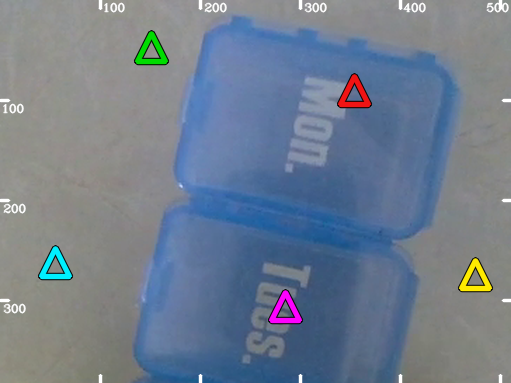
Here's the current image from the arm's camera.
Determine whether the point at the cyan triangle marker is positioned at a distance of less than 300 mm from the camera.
Yes.

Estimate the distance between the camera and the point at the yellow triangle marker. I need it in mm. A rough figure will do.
106 mm.

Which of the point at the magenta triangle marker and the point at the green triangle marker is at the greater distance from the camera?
The point at the green triangle marker.

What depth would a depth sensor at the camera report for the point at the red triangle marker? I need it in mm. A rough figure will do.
85 mm.

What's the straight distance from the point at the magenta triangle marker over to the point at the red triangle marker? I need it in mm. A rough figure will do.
34 mm.

